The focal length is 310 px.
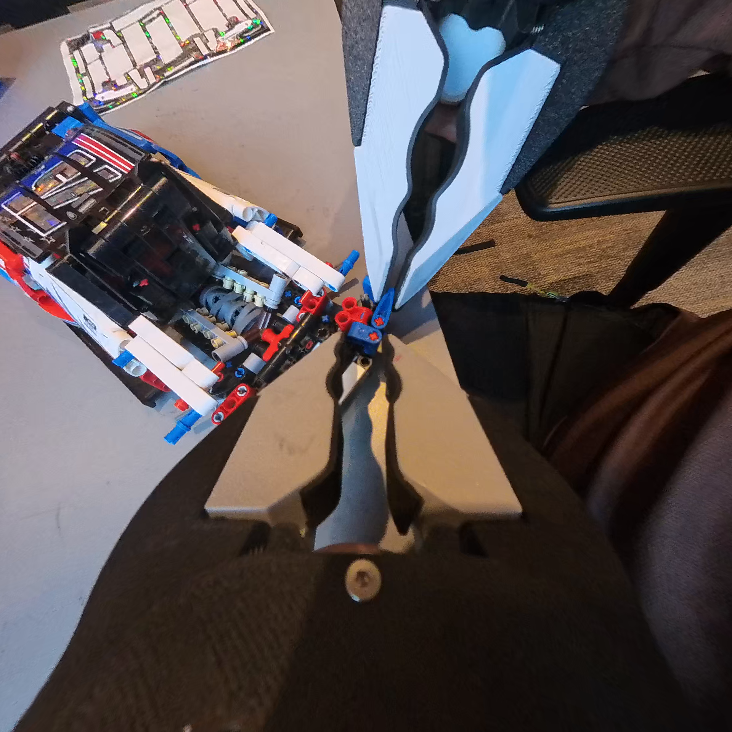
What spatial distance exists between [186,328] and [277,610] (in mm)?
155

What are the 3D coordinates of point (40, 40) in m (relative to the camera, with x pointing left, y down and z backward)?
(0.369, -0.369, -0.348)

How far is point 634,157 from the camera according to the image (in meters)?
0.192

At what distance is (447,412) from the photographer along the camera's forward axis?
89 millimetres

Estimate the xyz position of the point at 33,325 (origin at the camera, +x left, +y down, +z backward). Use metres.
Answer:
(0.234, -0.029, -0.216)

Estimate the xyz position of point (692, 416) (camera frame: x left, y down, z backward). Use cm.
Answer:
(-14.6, 2.3, -13.7)

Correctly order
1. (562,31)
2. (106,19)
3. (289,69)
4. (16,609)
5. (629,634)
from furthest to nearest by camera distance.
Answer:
(106,19)
(289,69)
(16,609)
(562,31)
(629,634)

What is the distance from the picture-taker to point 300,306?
0.164 m

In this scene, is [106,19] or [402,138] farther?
[106,19]

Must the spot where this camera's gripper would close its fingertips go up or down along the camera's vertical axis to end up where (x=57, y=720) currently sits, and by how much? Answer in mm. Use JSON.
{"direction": "down", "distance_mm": 60}

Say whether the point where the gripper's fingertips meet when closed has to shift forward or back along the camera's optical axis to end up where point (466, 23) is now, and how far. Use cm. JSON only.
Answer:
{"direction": "back", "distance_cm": 3.8}

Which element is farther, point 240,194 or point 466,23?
point 240,194

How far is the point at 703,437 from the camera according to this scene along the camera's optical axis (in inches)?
4.96

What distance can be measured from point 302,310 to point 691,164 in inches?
9.74

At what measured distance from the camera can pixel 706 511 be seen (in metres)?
0.116

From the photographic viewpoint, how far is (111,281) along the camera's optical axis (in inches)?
4.70

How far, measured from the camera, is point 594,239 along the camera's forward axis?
37.00 inches

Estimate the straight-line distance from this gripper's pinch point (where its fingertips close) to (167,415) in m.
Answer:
0.128

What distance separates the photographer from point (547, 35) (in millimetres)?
102

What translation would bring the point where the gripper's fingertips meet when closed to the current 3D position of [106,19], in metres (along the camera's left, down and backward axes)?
(0.293, -0.377, -0.195)

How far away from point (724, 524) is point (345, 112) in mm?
331

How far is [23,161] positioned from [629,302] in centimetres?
57.4

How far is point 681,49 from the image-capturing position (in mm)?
164

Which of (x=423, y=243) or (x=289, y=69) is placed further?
(x=289, y=69)

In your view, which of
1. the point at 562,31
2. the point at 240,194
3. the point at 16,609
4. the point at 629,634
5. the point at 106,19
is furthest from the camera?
the point at 106,19

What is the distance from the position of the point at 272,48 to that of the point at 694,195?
0.363 meters

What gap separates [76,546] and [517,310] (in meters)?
0.345
